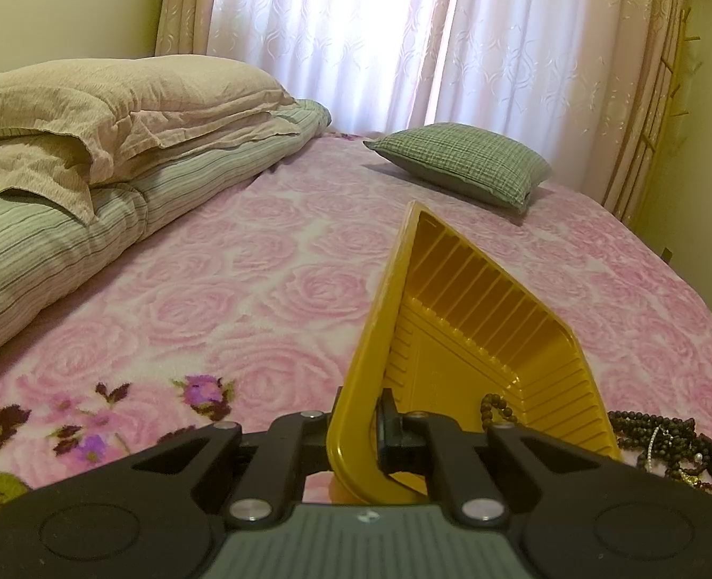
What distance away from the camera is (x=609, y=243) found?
84.2 centimetres

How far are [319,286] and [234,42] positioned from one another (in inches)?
75.50

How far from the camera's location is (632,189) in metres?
1.785

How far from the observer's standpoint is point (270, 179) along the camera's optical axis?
0.809 m

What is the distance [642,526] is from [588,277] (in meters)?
0.715

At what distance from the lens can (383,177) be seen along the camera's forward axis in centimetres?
98.7

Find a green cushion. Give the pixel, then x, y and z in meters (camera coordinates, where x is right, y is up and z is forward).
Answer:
[463,165], at (0.260, 0.302, 0.907)

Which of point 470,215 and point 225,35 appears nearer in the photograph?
point 470,215

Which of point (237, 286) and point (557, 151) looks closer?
point (237, 286)

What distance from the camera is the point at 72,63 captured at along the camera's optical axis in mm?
361

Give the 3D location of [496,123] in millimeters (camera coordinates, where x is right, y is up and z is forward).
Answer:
(704, 843, 1790)

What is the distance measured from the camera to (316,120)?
1.201 m

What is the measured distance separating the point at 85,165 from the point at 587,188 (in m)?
2.227

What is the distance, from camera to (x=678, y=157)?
1669 millimetres

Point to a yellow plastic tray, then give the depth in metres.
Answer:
(485,330), 0.363 metres

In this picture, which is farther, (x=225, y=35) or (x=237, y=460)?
(x=225, y=35)

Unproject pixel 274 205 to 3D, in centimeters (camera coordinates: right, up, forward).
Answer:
(-14.2, 14.6, 67.4)

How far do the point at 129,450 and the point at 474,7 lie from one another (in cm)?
210.5

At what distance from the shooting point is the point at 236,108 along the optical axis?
0.699 m

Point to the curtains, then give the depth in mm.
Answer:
(431, 42), 1635 mm
